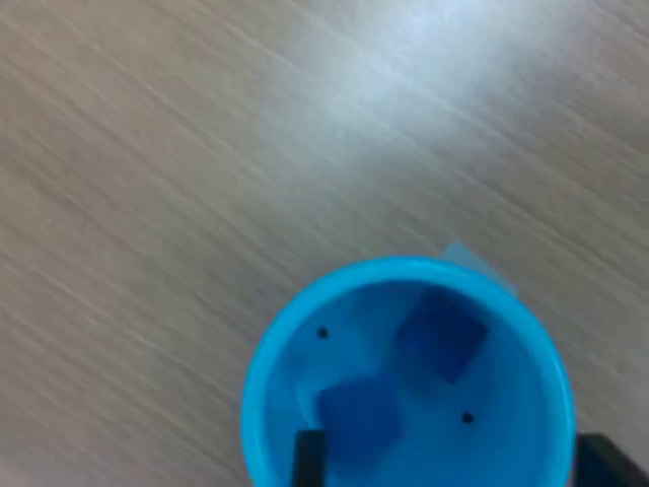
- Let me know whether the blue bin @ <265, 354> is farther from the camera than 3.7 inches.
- Yep
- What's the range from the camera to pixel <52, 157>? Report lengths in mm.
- 271 millimeters
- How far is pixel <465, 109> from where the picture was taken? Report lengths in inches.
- 10.2 inches
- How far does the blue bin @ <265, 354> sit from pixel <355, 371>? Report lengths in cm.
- 7.4 centimeters
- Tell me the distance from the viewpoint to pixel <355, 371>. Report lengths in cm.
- 25.7 centimeters
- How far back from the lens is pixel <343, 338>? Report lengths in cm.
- 25.7 centimeters
